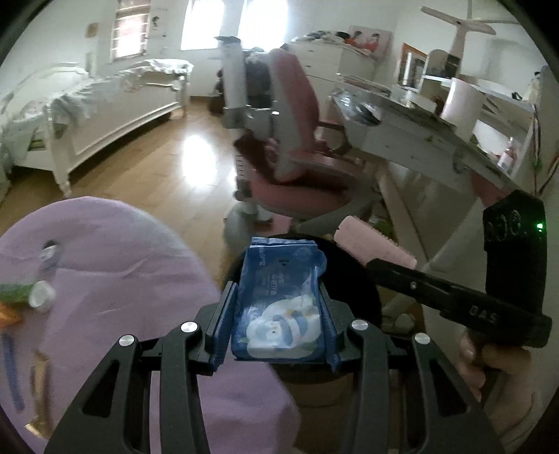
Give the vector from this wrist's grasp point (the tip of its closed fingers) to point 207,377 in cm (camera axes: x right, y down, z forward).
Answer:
(-5.3, 7.8, 0.6)

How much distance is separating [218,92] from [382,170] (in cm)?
226.3

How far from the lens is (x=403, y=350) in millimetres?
63

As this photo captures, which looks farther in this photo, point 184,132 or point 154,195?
point 184,132

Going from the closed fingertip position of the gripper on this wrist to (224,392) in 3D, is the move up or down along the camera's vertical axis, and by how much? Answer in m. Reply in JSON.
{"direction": "down", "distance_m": 0.087}

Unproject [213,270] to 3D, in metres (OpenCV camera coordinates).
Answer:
(-0.258, 0.151, 0.877)

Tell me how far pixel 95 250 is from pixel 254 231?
710mm

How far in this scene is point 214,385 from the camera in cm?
13.3

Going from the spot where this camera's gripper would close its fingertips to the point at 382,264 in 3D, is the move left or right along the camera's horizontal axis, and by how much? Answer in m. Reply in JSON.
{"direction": "right", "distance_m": 0.077}

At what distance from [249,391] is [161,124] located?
104.89 inches

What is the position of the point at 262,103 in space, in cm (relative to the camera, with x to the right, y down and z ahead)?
(-4.0, -42.8, 60.9)

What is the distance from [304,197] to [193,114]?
8.288 feet

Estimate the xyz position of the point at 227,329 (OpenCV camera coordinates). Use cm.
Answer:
(-2.0, 4.2, 8.6)

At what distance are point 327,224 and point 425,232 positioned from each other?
53.5cm

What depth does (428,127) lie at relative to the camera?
9.85 inches

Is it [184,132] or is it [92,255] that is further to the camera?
[184,132]

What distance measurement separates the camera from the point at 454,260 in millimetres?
423

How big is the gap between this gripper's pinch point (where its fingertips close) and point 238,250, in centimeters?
73.4

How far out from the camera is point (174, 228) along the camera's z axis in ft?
3.27

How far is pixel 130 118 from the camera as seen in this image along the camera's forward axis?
4.594 feet

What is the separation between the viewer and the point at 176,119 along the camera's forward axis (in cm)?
214.8

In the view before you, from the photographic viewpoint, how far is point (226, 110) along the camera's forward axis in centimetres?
62.4

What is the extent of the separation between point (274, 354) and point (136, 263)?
0.19 meters

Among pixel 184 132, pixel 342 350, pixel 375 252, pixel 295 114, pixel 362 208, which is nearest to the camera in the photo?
pixel 342 350

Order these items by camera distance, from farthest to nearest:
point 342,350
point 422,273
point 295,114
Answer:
1. point 295,114
2. point 422,273
3. point 342,350

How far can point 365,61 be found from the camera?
1.55 meters

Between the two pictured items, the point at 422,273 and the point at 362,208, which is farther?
the point at 362,208
